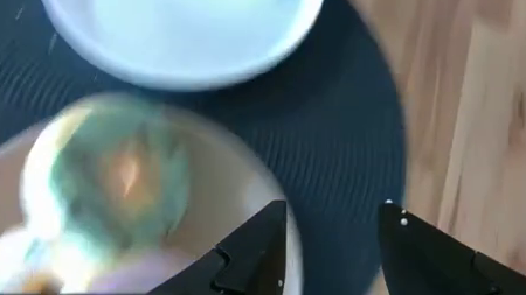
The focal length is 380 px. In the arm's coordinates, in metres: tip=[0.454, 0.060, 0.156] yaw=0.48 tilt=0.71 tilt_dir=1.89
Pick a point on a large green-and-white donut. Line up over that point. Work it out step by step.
Large green-and-white donut: pixel (104, 176)
Going straight down, the gripper lands at: (292, 262)
Gap right in the picture ≈ -0.097 m
Gap up in the picture ≈ 0.033 m
Picture right, in the arm's axes = (cos(yaw), sin(yaw)) = (cos(0.48), sin(0.48)) = (0.887, 0.462)
Picture up, in the arm's axes = (-sin(yaw), cos(yaw)) = (-0.462, 0.887)
Move = gap right × picture right + gap up × picture up = -0.097 × (0.887, 0.462) + 0.033 × (-0.462, 0.887) = (-0.101, -0.016) m
Target = tip + move = (0.454, 0.060) + (-0.101, -0.016) = (0.353, 0.044) m
Length of the move = √((-0.101)² + (-0.016)²) = 0.102 m
Lined up before moving (within 0.02 m)? 0.102 ≥ 0.02, so no
